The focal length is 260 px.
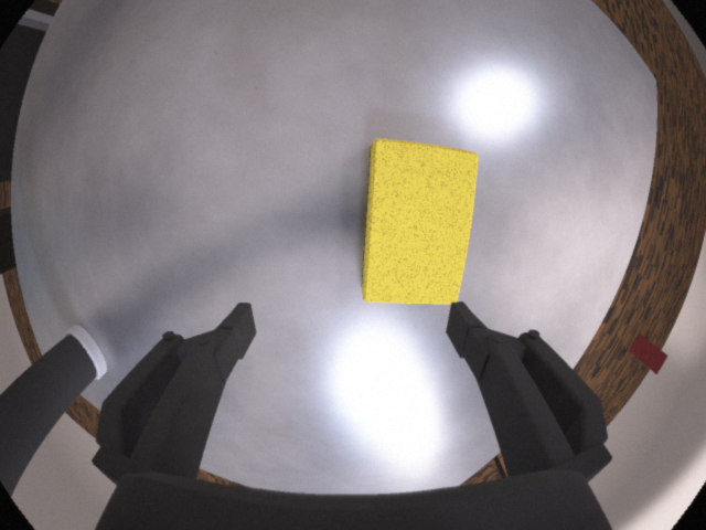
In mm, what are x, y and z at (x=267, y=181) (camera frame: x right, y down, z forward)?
(-61, -60, 171)

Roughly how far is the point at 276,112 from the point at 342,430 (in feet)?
1.045

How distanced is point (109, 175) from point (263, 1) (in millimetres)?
210

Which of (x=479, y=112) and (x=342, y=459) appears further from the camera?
(x=342, y=459)

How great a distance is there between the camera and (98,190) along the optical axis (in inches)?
6.41

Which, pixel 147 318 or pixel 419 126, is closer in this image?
pixel 419 126

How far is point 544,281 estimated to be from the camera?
200mm

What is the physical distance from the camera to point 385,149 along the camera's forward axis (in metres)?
0.143

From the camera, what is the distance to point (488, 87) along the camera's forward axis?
0.484 feet

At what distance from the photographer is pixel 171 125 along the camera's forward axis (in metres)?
0.152

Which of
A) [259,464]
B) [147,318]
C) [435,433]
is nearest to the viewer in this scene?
[147,318]

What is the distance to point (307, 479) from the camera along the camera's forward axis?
12.00 inches

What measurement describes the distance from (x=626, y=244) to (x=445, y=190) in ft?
0.929

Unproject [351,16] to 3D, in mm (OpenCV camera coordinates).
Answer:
(-1, -188, 129)

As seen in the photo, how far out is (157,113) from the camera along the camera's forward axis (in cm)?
14.7

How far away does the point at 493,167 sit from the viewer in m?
0.168

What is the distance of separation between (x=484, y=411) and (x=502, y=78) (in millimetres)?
352
